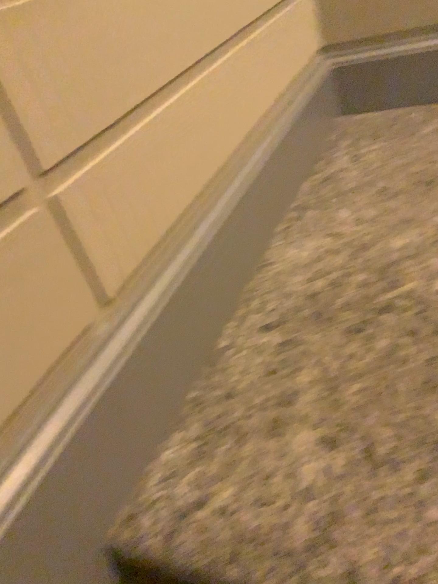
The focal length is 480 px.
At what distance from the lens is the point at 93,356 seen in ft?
3.33

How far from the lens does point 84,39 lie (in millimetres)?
939

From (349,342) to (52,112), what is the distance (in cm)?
87

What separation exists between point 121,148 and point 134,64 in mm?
201

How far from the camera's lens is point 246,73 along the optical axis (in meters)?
1.61

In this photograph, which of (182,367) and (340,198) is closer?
(182,367)

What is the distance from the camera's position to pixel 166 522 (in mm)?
988

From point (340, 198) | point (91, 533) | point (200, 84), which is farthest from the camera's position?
point (340, 198)

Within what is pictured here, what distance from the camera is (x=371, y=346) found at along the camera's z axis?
1.21 m

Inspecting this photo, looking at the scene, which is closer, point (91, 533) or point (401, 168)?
point (91, 533)

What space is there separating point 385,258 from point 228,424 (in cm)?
73

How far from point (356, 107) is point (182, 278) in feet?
6.04

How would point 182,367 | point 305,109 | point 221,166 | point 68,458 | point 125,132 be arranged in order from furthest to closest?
point 305,109 → point 221,166 → point 182,367 → point 125,132 → point 68,458

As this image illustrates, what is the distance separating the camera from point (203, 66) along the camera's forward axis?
1366 millimetres

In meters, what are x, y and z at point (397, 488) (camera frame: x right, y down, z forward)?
(0.34, 0.38, 0.91)

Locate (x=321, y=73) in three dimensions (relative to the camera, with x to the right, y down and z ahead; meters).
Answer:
(0.49, -1.01, 2.29)

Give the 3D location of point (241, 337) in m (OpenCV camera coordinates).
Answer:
(0.07, 0.15, 1.37)

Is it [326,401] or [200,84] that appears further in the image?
[200,84]

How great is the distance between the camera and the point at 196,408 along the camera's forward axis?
121 cm

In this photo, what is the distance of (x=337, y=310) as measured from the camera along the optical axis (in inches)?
53.5

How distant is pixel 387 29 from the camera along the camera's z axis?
7.64 ft

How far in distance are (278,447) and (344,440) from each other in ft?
0.46

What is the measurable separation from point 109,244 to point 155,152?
28cm
